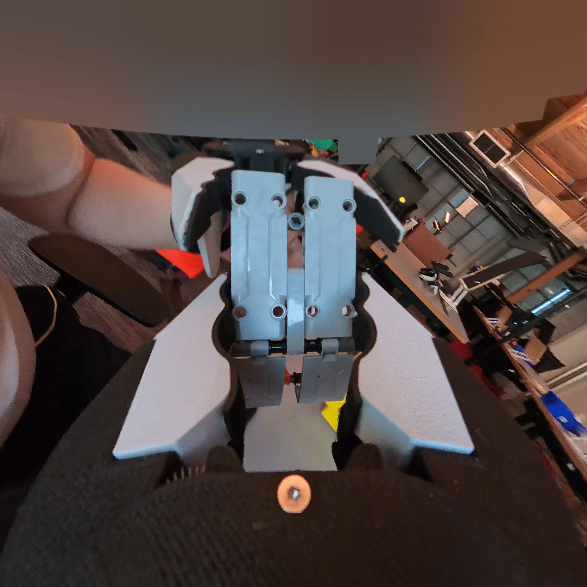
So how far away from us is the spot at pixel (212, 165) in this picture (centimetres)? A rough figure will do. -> 16 centimetres
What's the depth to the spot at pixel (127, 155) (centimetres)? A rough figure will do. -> 206 centimetres
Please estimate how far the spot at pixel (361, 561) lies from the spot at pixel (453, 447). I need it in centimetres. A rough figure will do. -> 3 centimetres
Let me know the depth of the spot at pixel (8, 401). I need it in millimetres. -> 259 millimetres
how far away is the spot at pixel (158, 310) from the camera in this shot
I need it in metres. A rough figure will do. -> 0.54 metres
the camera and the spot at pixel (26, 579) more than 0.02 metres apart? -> yes
